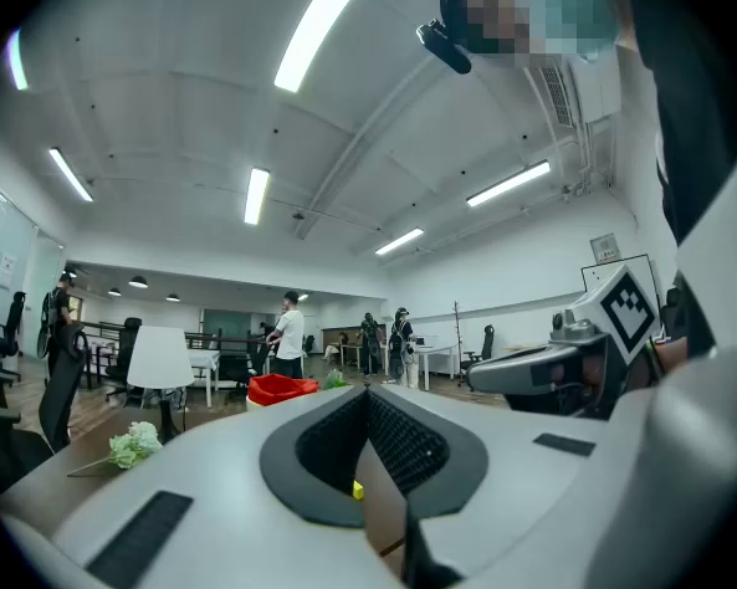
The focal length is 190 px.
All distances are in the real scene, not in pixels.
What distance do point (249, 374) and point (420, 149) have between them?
4312 millimetres

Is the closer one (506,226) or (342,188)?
(342,188)

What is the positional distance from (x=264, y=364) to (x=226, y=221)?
3062 millimetres

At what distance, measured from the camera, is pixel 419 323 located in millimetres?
4807

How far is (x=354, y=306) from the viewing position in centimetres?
600.3

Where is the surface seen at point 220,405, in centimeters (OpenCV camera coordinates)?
(-212.6, 162.8, 204.4)

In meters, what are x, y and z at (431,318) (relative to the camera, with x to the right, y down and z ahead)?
(1.579, 0.606, 4.534)

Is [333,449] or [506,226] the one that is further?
[506,226]

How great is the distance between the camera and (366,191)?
3098 millimetres

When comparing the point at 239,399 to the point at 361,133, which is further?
the point at 239,399

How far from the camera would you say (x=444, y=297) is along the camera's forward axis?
4.294m

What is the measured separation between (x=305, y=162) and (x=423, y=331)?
4431 mm

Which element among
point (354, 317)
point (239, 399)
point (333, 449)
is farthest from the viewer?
point (354, 317)

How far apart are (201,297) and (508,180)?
663.9cm

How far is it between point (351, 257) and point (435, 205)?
261.3 cm

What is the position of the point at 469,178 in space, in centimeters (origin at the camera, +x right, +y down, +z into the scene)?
(167.6, -191.6, 260.3)

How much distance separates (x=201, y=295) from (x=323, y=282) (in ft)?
10.768

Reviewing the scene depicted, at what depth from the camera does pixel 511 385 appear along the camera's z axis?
5.20 inches

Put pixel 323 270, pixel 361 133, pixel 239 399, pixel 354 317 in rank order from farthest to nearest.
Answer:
pixel 354 317 → pixel 323 270 → pixel 239 399 → pixel 361 133

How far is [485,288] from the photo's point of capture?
11.674 feet

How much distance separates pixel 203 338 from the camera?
119.11 inches

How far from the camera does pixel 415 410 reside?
2.86 inches

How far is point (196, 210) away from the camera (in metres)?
2.830
